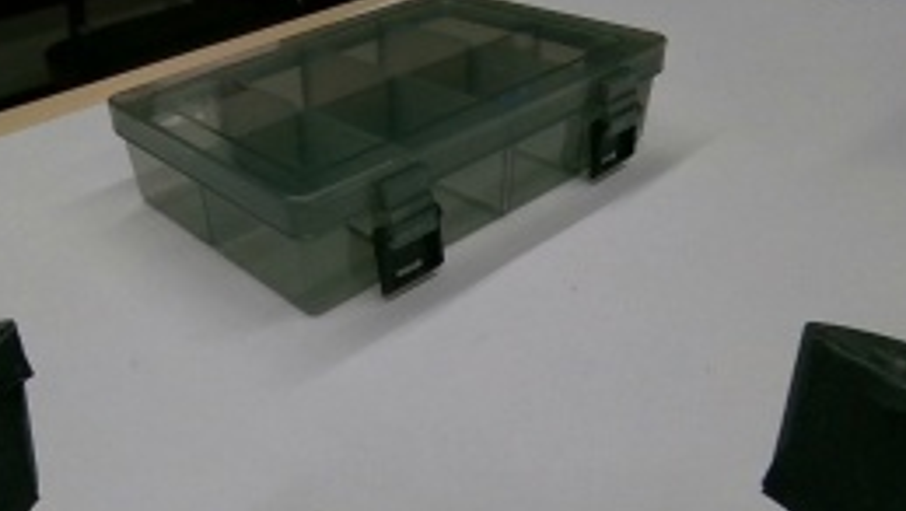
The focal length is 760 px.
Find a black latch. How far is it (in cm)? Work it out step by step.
Location: (407, 218)
Edges: (400, 173), (411, 281)
Apparent span = sqrt((411 - 400)**2 + (281 - 173)**2) = 109 px
Real span ~ 3.9 cm
Distance = focal length * real span / apparent span = 760 * 3.9 / 109 = 27.2 cm
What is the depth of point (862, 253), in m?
0.267
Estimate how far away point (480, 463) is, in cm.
20.3
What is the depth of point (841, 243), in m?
0.273
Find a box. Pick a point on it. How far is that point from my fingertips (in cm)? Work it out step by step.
Where the fingertips would meet: at (417, 360), depth ~ 11.2 cm
Box: at (264, 176), depth ~ 24.7 cm
Forward = object depth - fingertip depth = 24.7 - 11.2 = 13.5 cm
Right of the fingertips ~ -3.8 cm
Down from the fingertips ~ -5.7 cm
Straight-line distance = sqrt(forward**2 + right**2 + down**2) = sqrt(13.5**2 + (-3.8)**2 + (-5.7)**2) = 15.1 cm
